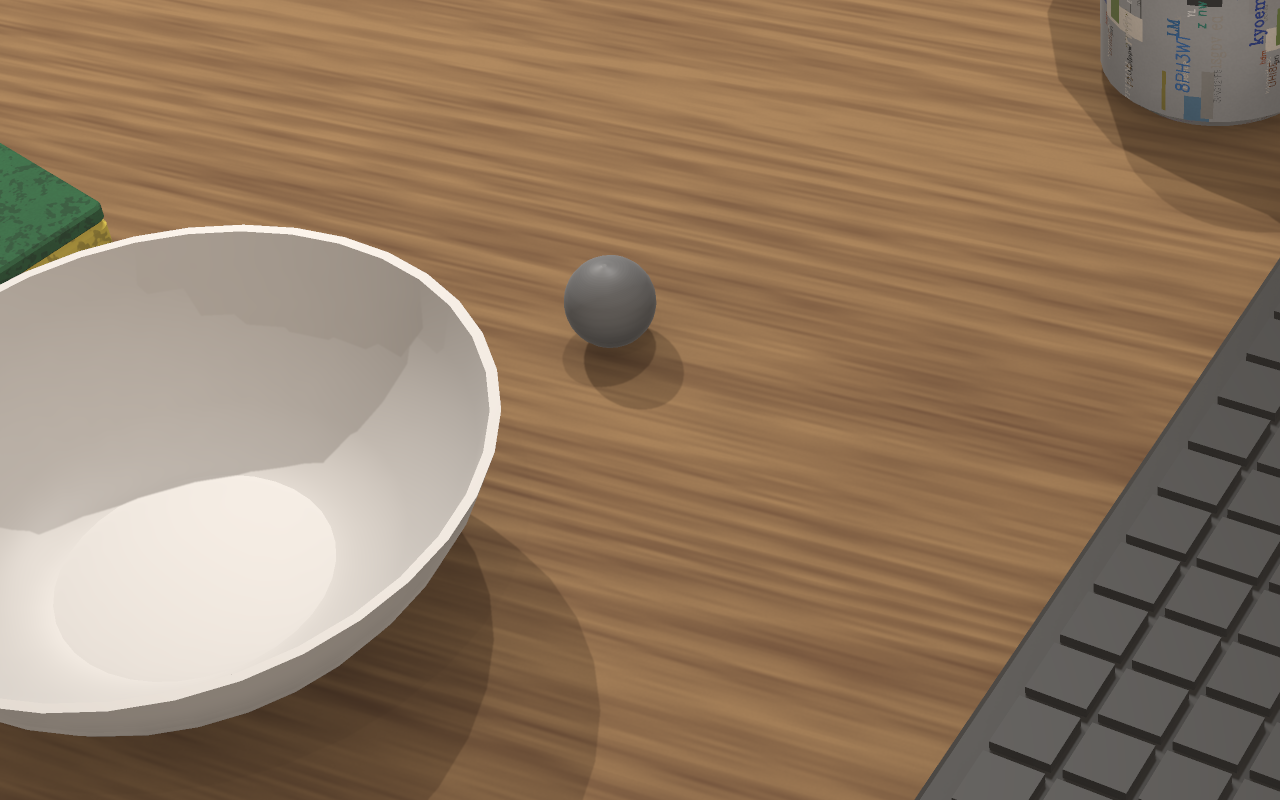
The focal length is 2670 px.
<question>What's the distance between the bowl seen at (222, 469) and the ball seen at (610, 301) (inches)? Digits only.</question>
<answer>4.7</answer>
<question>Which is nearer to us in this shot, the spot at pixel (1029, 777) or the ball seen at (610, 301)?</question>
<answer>spot at pixel (1029, 777)</answer>
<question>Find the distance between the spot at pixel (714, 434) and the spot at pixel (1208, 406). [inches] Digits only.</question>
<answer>5.3</answer>
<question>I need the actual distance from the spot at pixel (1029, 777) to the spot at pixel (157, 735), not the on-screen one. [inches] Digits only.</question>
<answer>8.8</answer>
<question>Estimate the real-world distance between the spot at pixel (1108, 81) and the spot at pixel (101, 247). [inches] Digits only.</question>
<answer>12.5</answer>
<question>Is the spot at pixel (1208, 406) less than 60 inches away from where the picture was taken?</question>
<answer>Yes.</answer>
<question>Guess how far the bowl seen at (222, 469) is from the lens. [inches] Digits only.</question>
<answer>29.5</answer>
